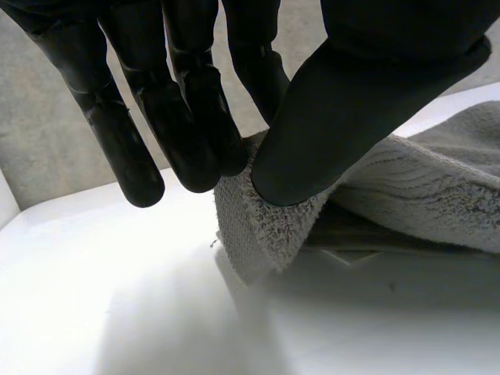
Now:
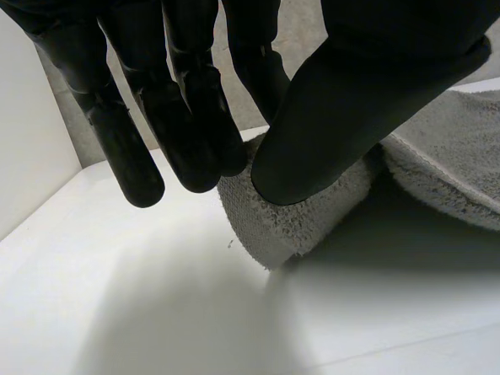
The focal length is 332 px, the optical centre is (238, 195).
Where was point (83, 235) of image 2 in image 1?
[10, 285]
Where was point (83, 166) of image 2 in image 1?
[21, 208]
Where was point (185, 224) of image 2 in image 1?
[110, 267]
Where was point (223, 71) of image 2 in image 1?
hidden
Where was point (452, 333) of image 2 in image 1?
[309, 352]
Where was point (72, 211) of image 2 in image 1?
[4, 259]
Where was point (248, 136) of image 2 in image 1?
hidden
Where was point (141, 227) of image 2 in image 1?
[69, 273]
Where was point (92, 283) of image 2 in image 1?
[12, 335]
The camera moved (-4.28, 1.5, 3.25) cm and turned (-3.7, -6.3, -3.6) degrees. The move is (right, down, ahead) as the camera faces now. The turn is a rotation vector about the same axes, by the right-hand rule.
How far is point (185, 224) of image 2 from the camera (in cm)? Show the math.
In image 1: (110, 267)
Lens distortion: small
Corrected for the turn = (110, 267) rotated by (3.7, 6.3, 3.6) degrees = (148, 236)
Disparity in x = 148 - 185 = -37 px
Pixels from centre = 148 - 238 = -90 px
Depth = (focal length * move right - pixels from centre * move ahead) / disparity = (332 * (-4.28) - (-90) * 3.25) / (-37) = (-1420.96 - (-292.5)) / (-37) = -1128.46 / (-37) = 30.5 cm
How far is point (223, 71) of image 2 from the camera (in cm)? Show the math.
In image 1: hidden, so can't triangulate
Depth by eye ~ 60.5 cm
